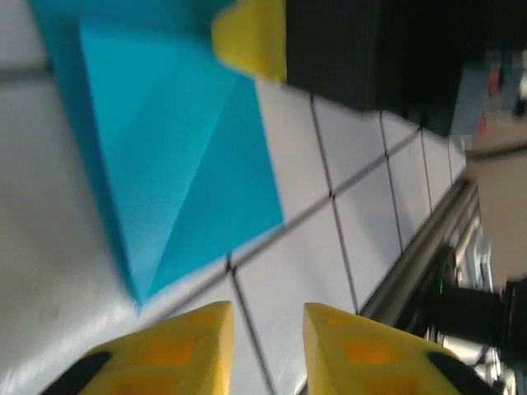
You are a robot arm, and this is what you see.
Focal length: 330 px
am I lined up on the teal sheet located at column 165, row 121 to within 0.03 m
Answer yes or no.
Answer:
No.
What is the depth value of the teal sheet (m)?
Answer:
The teal sheet sits about 0.133 m away.
